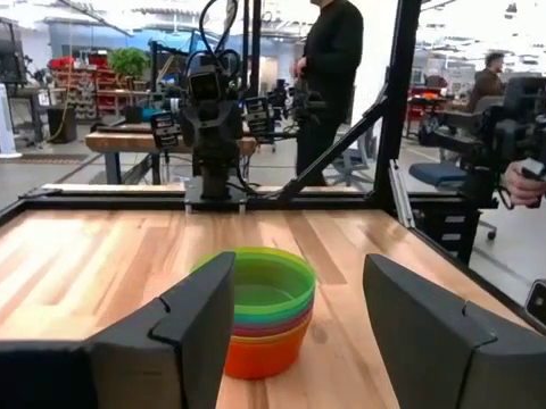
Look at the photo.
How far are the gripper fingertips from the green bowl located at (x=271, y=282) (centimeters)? 26 cm.
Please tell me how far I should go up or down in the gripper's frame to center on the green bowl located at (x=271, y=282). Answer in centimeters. 14 cm down.
